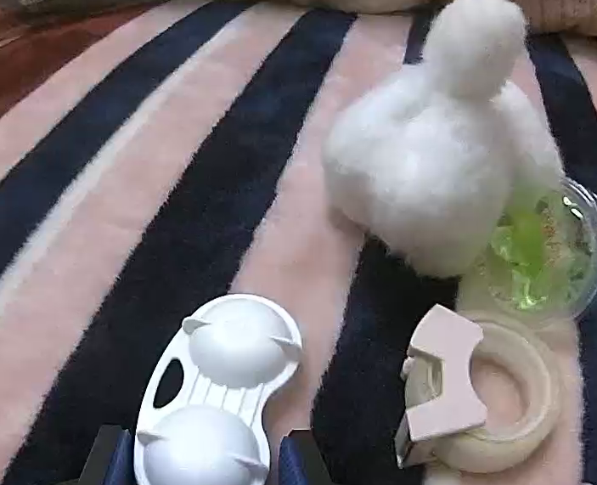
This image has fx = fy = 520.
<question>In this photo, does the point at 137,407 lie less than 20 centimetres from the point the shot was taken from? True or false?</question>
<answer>true</answer>
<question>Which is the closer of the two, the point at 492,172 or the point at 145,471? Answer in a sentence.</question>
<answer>The point at 145,471 is the nearer one.</answer>
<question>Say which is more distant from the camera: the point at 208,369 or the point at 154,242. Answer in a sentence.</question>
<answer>The point at 154,242 is more distant.</answer>
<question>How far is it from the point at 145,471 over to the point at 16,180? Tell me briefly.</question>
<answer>About 13.3 centimetres, straight-line.</answer>
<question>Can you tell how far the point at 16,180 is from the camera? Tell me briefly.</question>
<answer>About 18.1 centimetres from the camera.</answer>
